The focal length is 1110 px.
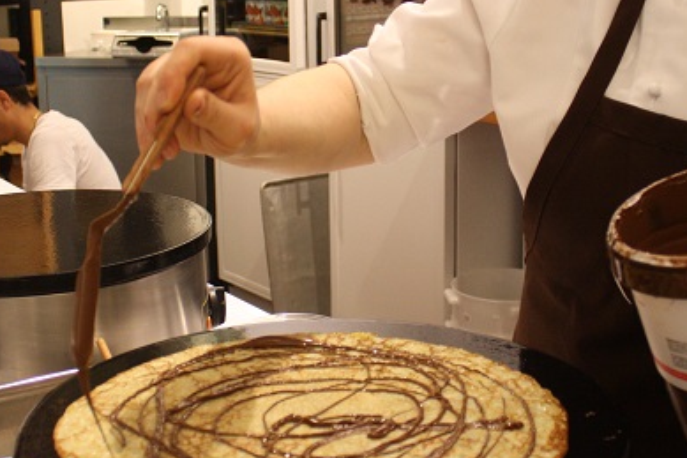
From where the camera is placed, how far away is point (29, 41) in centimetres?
600

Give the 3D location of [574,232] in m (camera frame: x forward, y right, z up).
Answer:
(1.53, 0.32, 0.00)

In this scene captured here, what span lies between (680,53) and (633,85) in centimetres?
8

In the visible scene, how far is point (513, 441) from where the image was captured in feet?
3.55

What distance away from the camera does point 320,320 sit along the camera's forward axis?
144 centimetres

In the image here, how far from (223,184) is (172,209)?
4213 millimetres

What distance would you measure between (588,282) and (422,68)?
42 centimetres

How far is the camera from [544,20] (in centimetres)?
159

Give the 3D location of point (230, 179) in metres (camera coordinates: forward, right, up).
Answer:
(5.97, -0.60, 0.27)

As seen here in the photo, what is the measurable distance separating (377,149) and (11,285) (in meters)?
0.57

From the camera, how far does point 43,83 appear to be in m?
5.79

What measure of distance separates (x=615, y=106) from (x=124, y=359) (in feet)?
2.38

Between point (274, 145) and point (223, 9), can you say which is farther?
point (223, 9)

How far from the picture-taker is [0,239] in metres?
1.68

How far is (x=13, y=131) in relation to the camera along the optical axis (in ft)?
13.5

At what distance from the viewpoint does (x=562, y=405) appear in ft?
3.78

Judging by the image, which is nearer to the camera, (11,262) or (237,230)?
(11,262)

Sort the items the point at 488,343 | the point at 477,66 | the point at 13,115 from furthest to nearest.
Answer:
the point at 13,115, the point at 477,66, the point at 488,343

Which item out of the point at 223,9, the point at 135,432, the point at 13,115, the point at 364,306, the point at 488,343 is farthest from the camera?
the point at 223,9

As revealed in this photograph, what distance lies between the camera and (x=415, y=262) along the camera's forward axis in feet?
15.7

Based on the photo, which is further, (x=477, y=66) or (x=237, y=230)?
(x=237, y=230)

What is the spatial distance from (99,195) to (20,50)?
4401mm

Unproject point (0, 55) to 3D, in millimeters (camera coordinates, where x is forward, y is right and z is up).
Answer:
(4150, -1282, 648)
